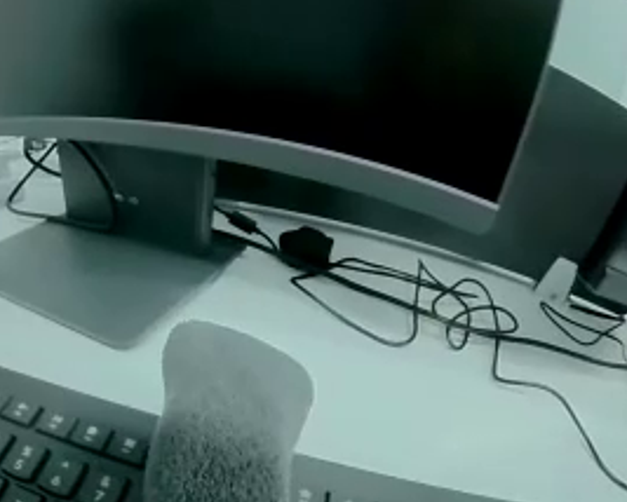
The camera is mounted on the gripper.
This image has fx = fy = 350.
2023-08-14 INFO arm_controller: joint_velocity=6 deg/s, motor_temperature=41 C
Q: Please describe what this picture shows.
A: The picture shows a white desk with a monitor on a stand, part of a dark keyboard, tangled black cables and a fuzzy grey object in the foreground.
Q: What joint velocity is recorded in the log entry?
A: The recorded joint velocity is 6 deg/s.
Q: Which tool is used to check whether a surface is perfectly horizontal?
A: A spirit level
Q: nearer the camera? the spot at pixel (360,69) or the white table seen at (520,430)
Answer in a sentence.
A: Of the spot at pixel (360,69) and the white table seen at (520,430), the camera is closer to the spot at pixel (360,69).
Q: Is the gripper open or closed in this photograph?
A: It cannot be determined, as no pair of gripper jaws is clearly visible.
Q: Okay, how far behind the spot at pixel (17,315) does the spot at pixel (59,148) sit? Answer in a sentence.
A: The spot at pixel (59,148) is more remote from the camera than the spot at pixel (17,315) by 102mm.
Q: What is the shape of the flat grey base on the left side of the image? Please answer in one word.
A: Rectangular
